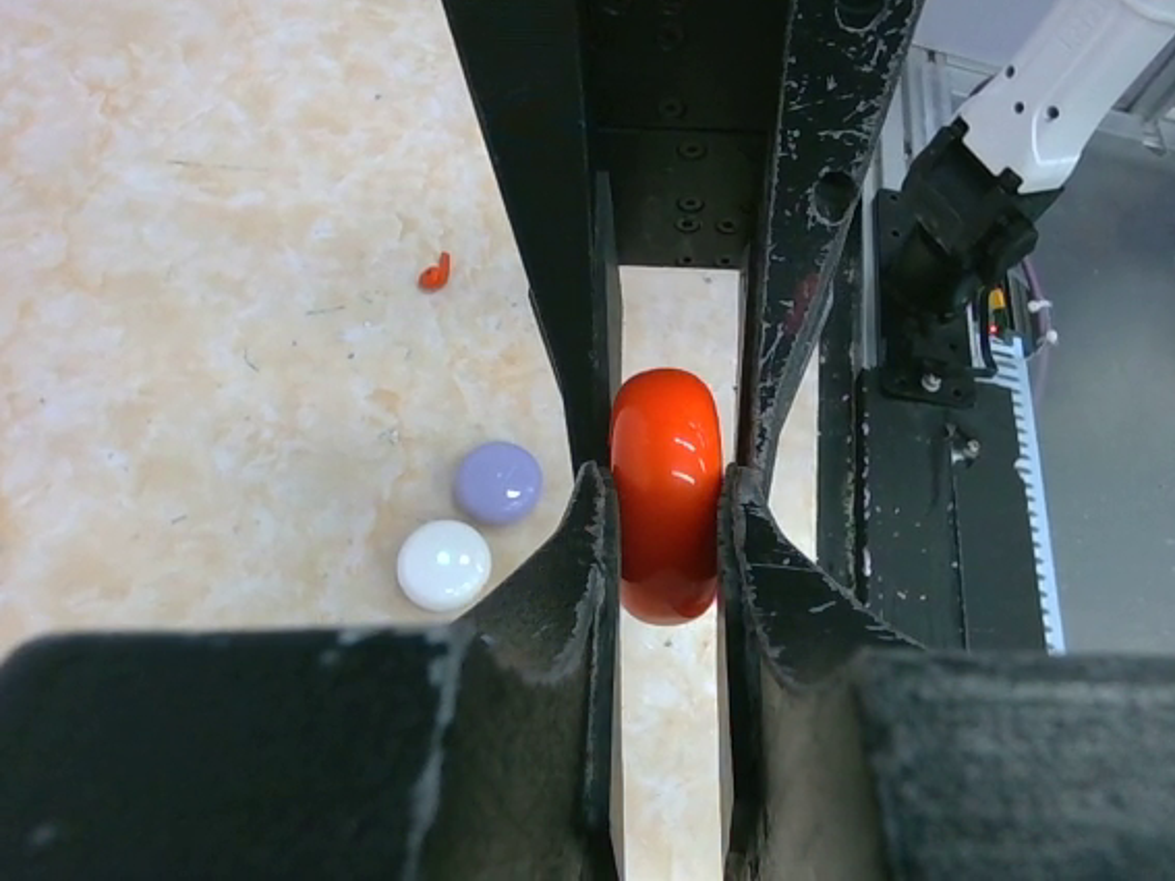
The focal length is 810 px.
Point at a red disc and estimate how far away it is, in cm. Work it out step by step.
Pixel: (666, 440)
Edges: (660, 369), (678, 621)
Span in the image = √((678 - 660)² + (621 - 369)²) = 253 px
True span ≈ 4.5 cm
Depth = focal length · true span / span in the image = 810 · 4.5 / 253 = 14.4 cm
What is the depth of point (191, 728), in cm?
3.2
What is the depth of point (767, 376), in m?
0.16
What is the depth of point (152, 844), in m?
0.03
